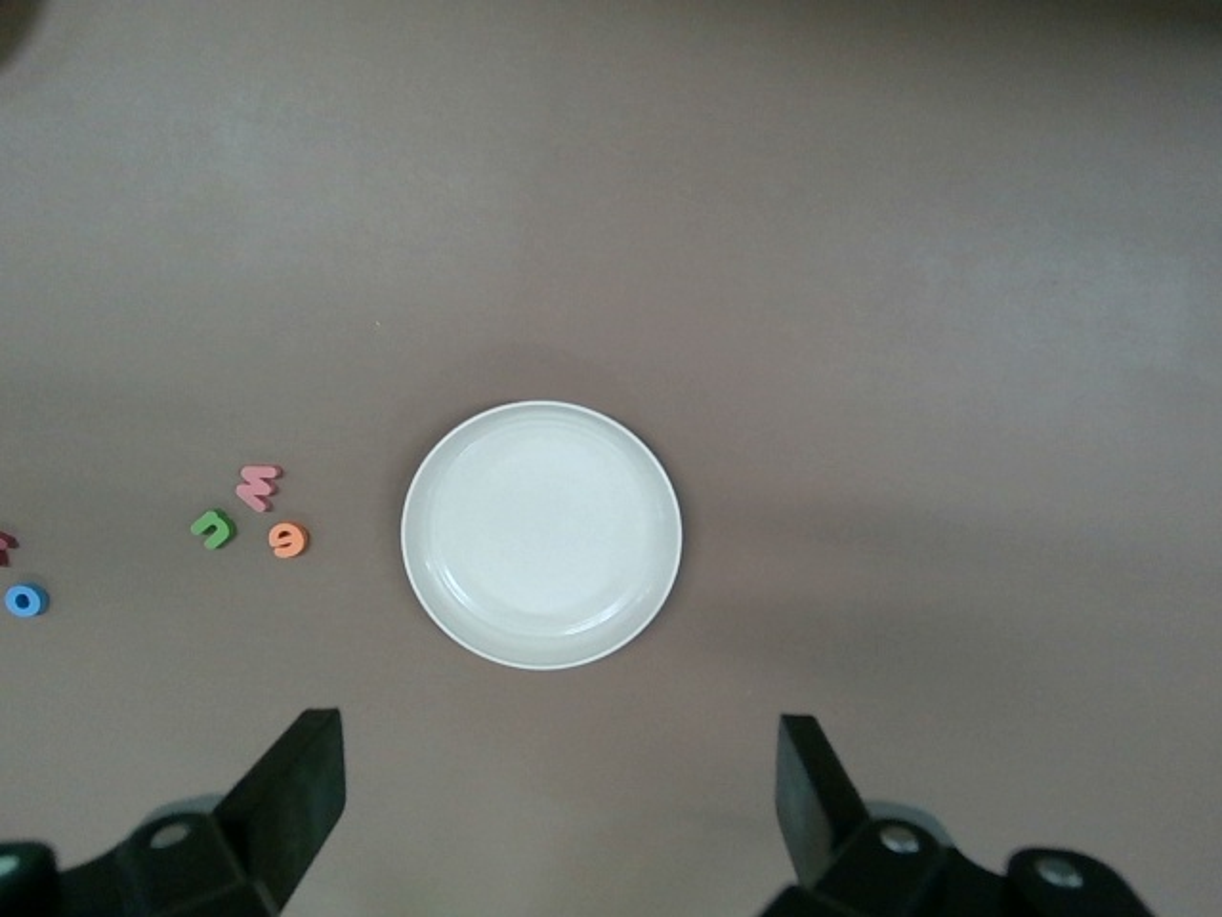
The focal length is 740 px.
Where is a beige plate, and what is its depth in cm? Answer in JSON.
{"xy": [539, 533], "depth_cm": 54.5}
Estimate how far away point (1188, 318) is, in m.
0.53
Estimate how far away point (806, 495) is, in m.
0.55
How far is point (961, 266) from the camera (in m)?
0.52
